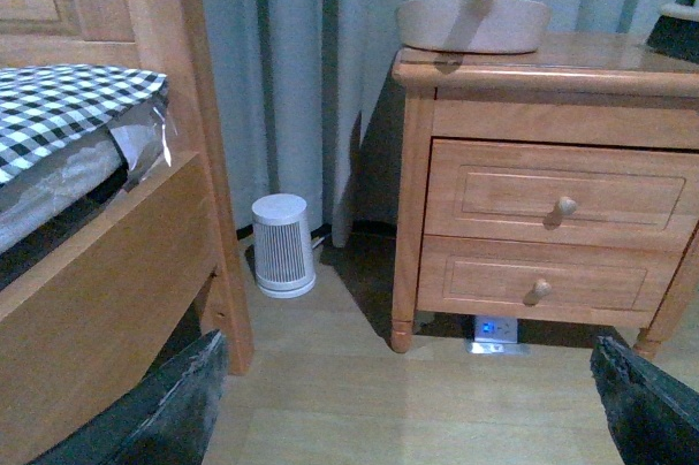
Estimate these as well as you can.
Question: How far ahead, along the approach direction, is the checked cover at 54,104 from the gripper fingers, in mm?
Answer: approx. 319 mm

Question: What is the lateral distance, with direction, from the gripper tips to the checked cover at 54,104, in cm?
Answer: 27.3 cm to the left

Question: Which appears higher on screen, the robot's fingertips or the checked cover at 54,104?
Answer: the checked cover at 54,104

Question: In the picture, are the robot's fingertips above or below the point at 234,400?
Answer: above

